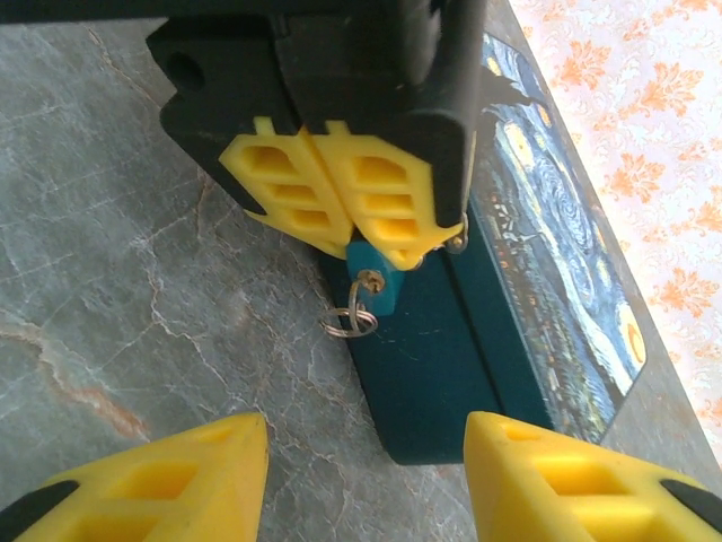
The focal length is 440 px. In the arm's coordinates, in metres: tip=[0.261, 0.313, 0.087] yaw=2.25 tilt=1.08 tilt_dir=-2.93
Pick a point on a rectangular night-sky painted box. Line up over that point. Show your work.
Rectangular night-sky painted box: at (543, 282)
Where the gripper would land: (223, 449)
Error right in the image ≈ 0.076 m
Error up in the image ≈ 0.054 m
Image right, in the arm's axes = (cos(yaw), sin(yaw)) = (cos(2.25), sin(2.25)) = (-0.628, 0.778)
Image up, in the arm's axes = (-sin(yaw), cos(yaw)) = (-0.778, -0.628)
Move = error right × image right + error up × image up = 0.076 × (-0.628, 0.778) + 0.054 × (-0.778, -0.628) = (-0.090, 0.025) m
Target = tip + move = (0.261, 0.313) + (-0.090, 0.025) = (0.171, 0.338) m
Length of the move = √((-0.090)² + 0.025²) = 0.093 m
Lined up to begin with (within 0.02 m)? 0.093 ≥ 0.02, so no
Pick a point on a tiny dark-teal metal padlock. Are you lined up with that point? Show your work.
Tiny dark-teal metal padlock: at (375, 290)
Where the gripper would land: (223, 449)
Error right in the image ≈ 0.011 m
Error up in the image ≈ 0.039 m
Image right, in the arm's axes = (cos(yaw), sin(yaw)) = (cos(2.25), sin(2.25)) = (-0.628, 0.778)
Image up, in the arm's axes = (-sin(yaw), cos(yaw)) = (-0.778, -0.628)
Move = error right × image right + error up × image up = 0.011 × (-0.628, 0.778) + 0.039 × (-0.778, -0.628) = (-0.037, -0.016) m
Target = tip + move = (0.261, 0.313) + (-0.037, -0.016) = (0.224, 0.297) m
Length of the move = √((-0.037)² + (-0.016)²) = 0.040 m
Lined up (within 0.02 m)? 0.040 ≥ 0.02, so no
